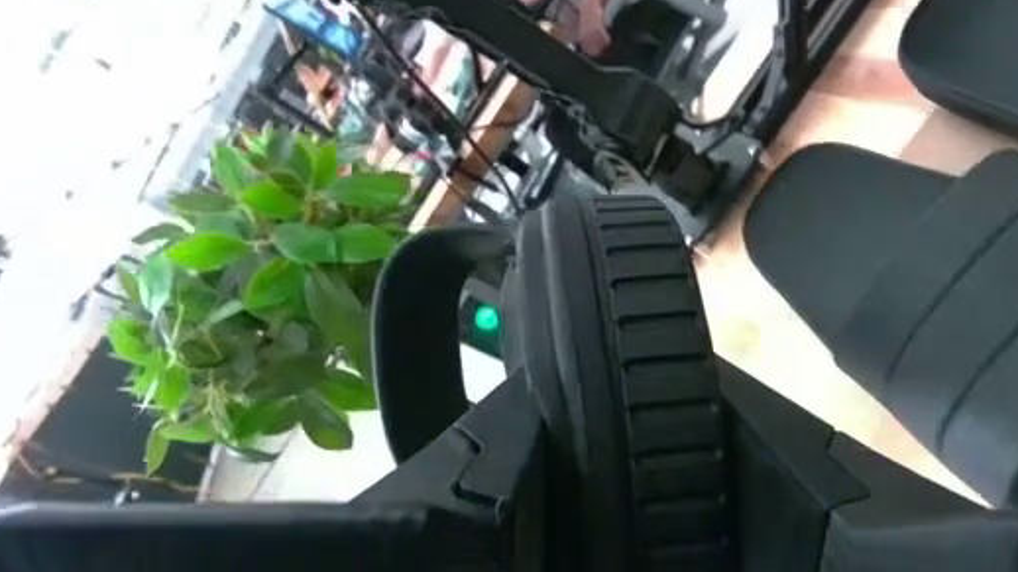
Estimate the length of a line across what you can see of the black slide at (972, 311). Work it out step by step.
Actual size ≈ 9.9 cm
Edge pixels: (972, 168), (972, 486)
Apparent size = 486 - 168 = 318 px
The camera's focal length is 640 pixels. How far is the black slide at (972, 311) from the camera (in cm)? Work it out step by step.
Depth = focal length · actual size / apparent size = 640 · 9.9 / 318 = 19.9 cm
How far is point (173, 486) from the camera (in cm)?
402.8
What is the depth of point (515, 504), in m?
0.061
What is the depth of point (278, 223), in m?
0.348
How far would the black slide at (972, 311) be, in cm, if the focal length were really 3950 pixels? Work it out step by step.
Depth = focal length · actual size / apparent size = 3950 · 9.9 / 318 = 123.0 cm
